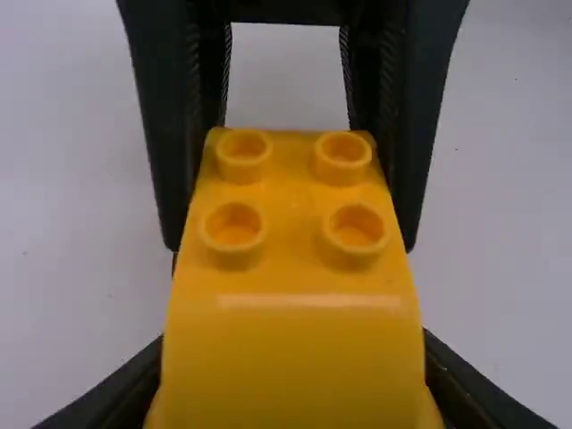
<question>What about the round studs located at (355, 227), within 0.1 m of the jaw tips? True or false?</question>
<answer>True</answer>
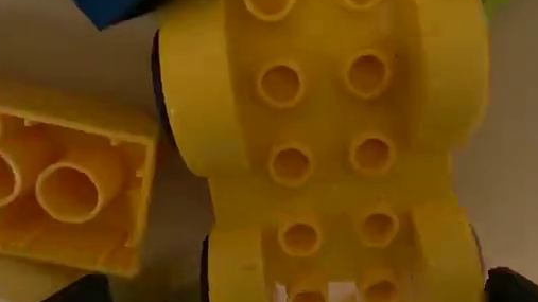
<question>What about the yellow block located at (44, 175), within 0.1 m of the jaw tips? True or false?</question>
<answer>True</answer>
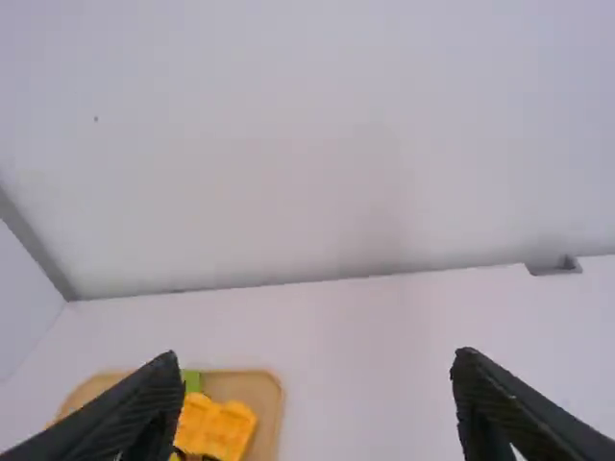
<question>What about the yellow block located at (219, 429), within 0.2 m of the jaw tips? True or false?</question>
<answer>False</answer>
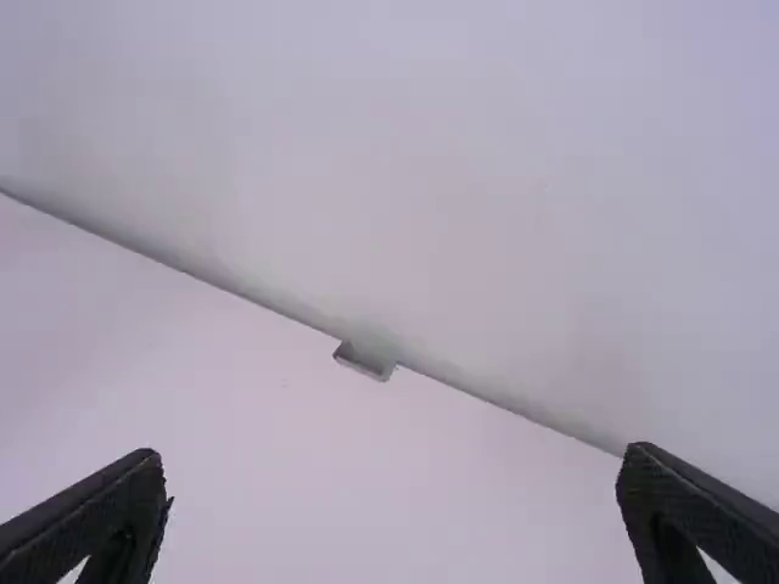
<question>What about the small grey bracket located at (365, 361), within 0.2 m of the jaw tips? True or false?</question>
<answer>False</answer>
